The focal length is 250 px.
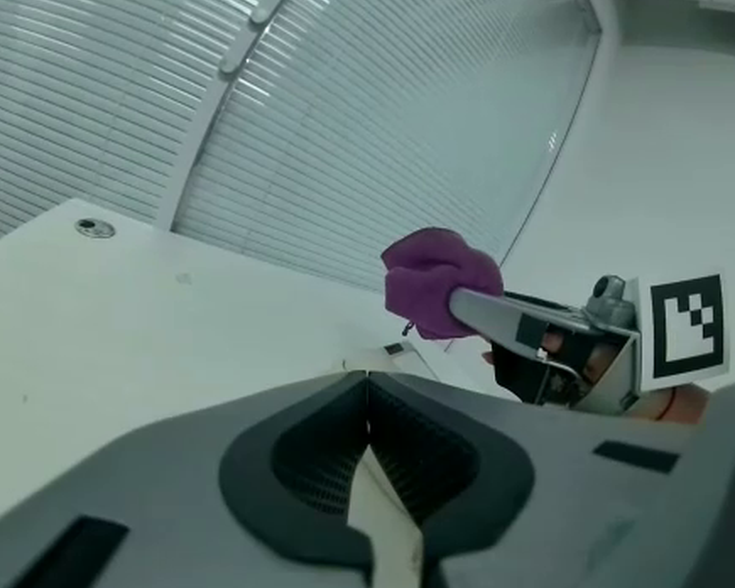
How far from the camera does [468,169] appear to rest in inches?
26.73

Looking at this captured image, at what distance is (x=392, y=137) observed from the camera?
53.2cm

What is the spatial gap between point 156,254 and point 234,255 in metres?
0.160

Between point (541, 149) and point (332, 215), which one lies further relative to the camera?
point (541, 149)

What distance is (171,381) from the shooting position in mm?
213

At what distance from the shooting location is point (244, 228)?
1.674 ft

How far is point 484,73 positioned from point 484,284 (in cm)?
72.9

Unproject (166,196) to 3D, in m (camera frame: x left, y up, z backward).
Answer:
(0.386, 0.170, -0.389)

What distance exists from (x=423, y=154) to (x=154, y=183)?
0.618 m

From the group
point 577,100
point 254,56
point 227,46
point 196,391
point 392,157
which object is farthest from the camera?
point 577,100

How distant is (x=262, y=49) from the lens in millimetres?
321

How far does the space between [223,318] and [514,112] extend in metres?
0.972

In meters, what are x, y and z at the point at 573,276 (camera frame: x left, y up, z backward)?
(-0.767, 0.039, -0.800)

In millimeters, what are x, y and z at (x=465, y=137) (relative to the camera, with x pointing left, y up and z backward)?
(-284, 440, -613)

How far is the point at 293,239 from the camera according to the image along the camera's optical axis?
0.573m

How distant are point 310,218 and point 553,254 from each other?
906 millimetres

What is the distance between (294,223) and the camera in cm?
55.3

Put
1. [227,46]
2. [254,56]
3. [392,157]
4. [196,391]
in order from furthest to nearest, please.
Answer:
[392,157], [254,56], [227,46], [196,391]

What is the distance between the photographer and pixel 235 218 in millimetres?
490

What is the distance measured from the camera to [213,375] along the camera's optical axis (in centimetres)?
24.9

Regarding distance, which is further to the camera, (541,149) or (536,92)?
(541,149)

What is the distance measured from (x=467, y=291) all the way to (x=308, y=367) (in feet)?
0.799

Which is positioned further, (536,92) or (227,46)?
(536,92)
